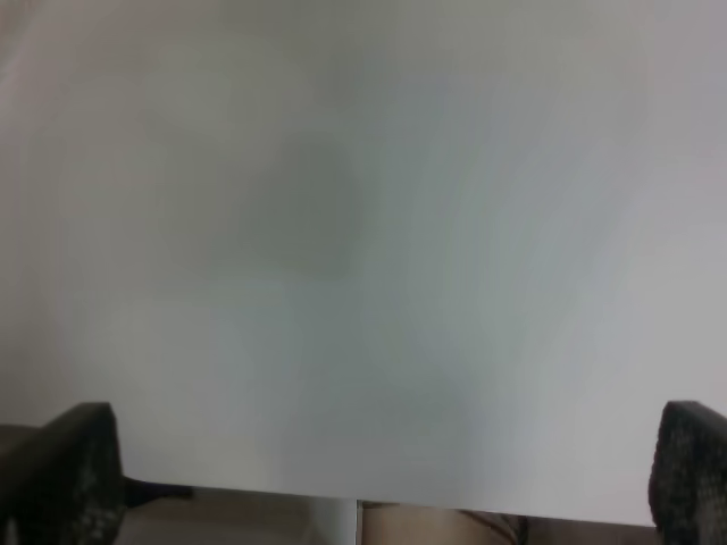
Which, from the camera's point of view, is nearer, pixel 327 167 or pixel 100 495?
pixel 100 495

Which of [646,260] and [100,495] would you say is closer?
[100,495]

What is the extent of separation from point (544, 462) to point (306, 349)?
131mm

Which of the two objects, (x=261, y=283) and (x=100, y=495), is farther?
(x=261, y=283)

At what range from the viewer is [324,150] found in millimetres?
337

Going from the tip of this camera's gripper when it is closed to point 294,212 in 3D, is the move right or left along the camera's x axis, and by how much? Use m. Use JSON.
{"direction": "left", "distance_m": 0.038}

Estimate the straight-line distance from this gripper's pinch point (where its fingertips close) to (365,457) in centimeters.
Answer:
24.2

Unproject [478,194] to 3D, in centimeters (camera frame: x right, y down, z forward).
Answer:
(5.4, -3.8, 33.3)

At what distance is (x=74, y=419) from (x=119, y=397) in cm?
26.7

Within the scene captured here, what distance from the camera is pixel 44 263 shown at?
357 mm

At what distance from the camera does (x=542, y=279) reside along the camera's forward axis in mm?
335

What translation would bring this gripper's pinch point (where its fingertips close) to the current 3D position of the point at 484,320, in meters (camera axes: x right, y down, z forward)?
(0.056, -0.007, 0.220)

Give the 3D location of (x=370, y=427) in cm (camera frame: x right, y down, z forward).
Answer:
(0.2, 7.8, 35.2)

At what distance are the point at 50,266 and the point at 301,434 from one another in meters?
0.15

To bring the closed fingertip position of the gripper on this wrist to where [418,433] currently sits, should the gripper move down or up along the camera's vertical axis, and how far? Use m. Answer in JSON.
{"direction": "down", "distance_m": 0.051}

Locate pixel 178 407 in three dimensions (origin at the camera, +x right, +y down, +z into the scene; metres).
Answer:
(-0.097, 0.069, 0.360)

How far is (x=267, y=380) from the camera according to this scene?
35.4 centimetres

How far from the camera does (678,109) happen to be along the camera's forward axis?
0.32 meters

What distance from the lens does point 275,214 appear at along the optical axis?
0.34m

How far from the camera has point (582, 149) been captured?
32.6cm

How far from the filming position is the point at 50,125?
0.35 metres

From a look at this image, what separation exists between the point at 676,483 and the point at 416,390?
23.2 centimetres

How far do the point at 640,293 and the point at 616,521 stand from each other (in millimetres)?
116

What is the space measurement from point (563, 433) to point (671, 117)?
0.519 feet

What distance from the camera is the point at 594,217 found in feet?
1.08
